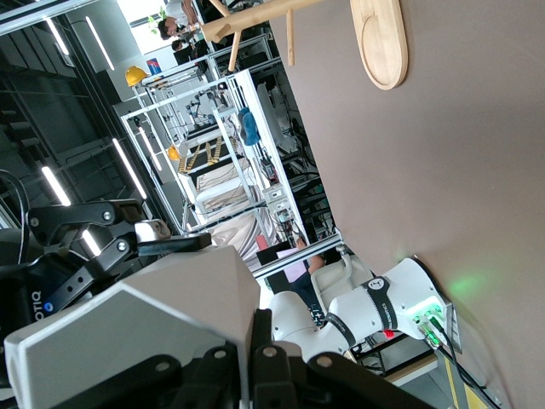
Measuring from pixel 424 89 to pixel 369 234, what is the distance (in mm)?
670

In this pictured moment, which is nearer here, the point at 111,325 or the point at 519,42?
the point at 111,325

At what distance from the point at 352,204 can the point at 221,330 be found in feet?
3.604

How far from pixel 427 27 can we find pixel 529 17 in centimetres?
16.0

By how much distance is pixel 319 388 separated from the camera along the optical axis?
0.106 metres

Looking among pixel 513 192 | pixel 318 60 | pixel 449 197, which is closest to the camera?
pixel 513 192

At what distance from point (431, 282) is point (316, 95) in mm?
660

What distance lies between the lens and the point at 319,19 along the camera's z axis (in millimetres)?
818

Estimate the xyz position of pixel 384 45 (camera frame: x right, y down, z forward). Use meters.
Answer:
(0.194, -0.283, 0.579)

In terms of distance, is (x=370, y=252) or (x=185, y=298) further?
(x=370, y=252)

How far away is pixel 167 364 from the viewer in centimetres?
10.9

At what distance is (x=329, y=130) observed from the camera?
1.096 meters

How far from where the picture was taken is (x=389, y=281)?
842 mm

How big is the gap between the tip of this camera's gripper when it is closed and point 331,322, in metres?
0.707

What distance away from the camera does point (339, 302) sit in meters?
0.843

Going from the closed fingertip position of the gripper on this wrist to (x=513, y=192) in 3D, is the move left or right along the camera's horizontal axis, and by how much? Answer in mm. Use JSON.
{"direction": "right", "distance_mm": 338}

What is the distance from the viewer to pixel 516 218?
1.515 feet

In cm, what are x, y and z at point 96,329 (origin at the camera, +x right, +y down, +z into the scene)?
(-8.2, 5.7, 15.0)

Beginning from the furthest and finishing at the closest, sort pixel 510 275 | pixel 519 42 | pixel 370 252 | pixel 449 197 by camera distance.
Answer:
pixel 370 252 → pixel 449 197 → pixel 510 275 → pixel 519 42

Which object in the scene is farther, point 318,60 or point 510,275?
point 318,60

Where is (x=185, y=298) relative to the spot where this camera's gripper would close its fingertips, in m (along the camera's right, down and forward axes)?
(-0.029, -0.019, -0.018)

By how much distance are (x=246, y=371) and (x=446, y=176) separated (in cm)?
56.7

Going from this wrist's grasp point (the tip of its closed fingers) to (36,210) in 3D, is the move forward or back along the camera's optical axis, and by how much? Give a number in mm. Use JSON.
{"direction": "forward", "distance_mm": 74}

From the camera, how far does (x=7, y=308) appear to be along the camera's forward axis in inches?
8.53

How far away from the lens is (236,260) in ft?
0.607

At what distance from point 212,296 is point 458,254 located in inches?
24.77

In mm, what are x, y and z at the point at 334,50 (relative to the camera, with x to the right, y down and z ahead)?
(147, -384, 812)
